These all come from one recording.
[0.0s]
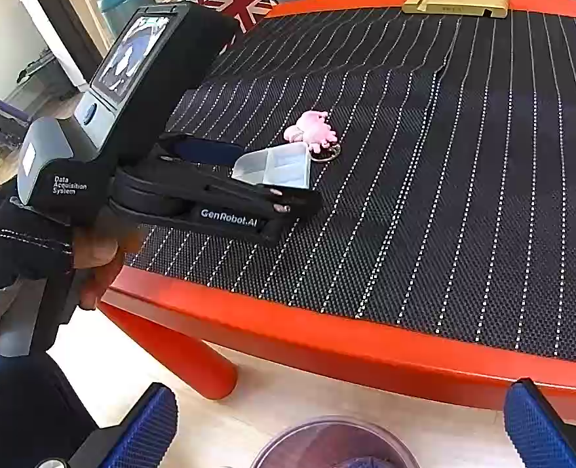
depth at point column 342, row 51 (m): 0.40
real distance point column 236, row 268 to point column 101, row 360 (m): 0.83
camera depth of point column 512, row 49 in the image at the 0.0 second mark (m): 0.32
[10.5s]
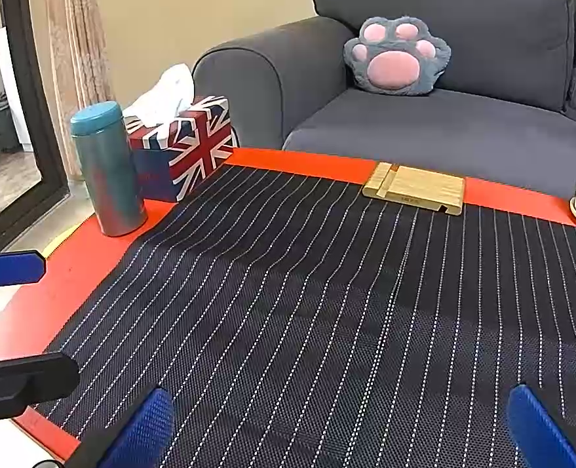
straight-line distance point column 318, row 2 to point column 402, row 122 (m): 0.59
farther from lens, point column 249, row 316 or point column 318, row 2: point column 318, row 2
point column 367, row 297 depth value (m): 0.35
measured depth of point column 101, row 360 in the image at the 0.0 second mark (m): 0.89
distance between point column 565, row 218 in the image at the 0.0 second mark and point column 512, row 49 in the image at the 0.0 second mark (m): 0.22
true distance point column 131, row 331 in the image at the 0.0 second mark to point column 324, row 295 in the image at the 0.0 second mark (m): 0.42
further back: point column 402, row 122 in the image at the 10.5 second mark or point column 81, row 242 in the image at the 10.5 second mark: point column 402, row 122 in the image at the 10.5 second mark
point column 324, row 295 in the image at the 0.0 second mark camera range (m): 0.22
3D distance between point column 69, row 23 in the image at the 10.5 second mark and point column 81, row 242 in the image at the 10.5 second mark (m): 1.11
